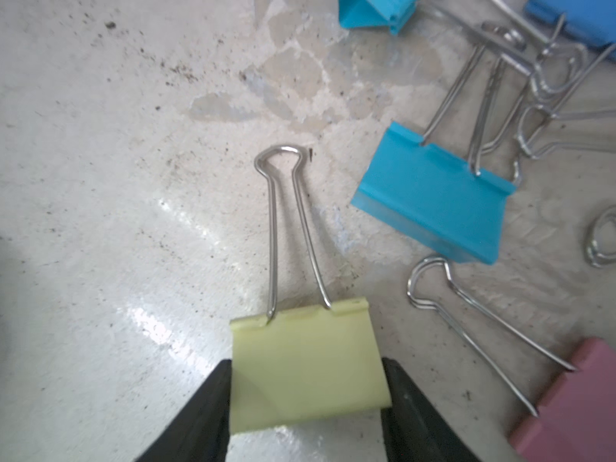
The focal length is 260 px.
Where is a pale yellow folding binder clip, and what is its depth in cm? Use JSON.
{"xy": [306, 364], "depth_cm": 8.6}
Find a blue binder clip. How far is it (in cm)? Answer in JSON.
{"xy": [357, 18], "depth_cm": 11.5}
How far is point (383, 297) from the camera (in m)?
0.110
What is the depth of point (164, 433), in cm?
6.3
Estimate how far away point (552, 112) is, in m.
0.109
